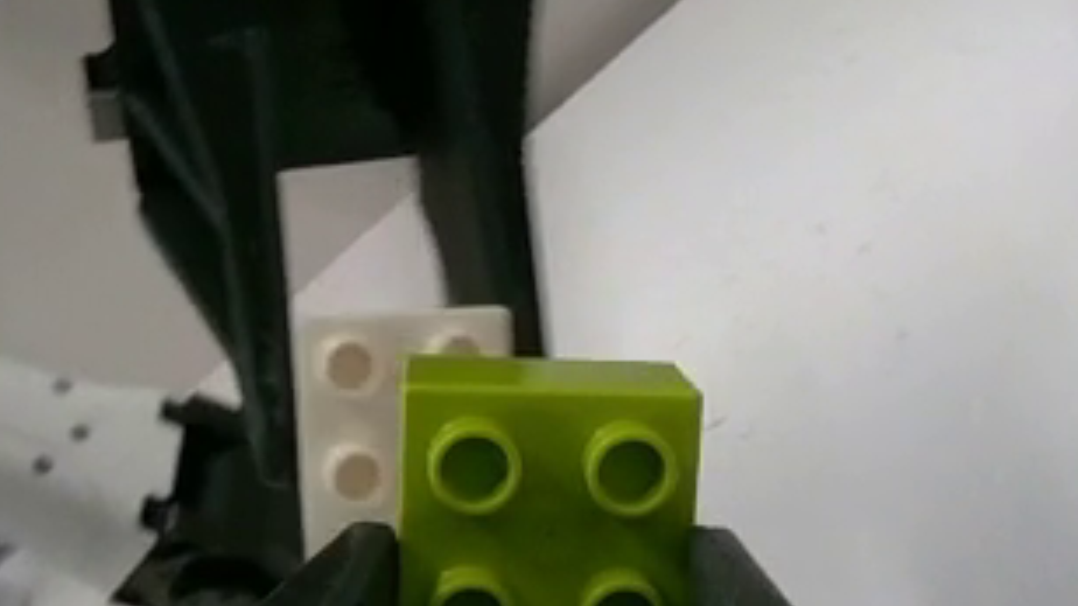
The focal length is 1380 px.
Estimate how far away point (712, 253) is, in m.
0.612
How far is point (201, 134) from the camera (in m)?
0.207
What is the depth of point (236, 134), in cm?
20.8
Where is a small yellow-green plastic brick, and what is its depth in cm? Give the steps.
Pixel: (544, 467)
Edges: (400, 513), (694, 513)
Size in pixels = 694 - 400 = 294 px
Actual size: about 3.1 cm
Distance from the camera = focal length * actual size / size in pixels = 1380 * 3.1 / 294 = 14.6 cm
